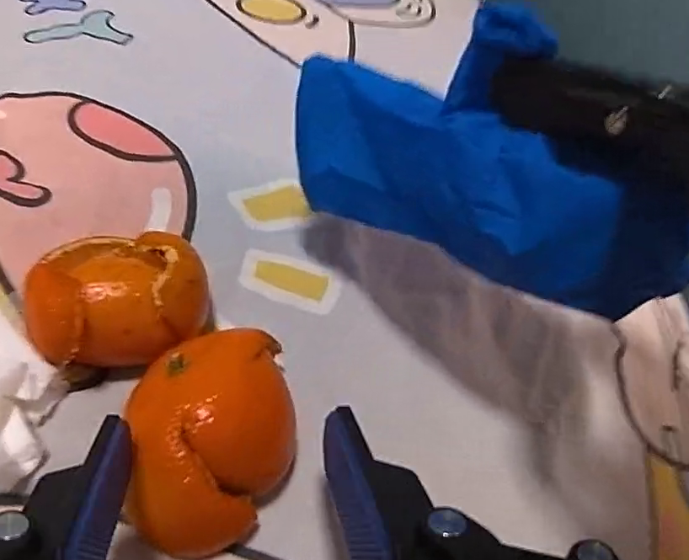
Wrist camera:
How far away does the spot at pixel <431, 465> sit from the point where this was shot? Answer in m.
0.164m
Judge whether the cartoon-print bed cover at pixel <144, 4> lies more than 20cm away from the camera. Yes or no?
yes
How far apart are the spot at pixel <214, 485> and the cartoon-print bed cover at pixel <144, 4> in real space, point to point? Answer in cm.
32.0cm
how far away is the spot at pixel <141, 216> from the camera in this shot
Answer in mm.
195mm
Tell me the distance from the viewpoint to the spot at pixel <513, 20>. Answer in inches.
4.6in
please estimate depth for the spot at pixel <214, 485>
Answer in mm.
123mm
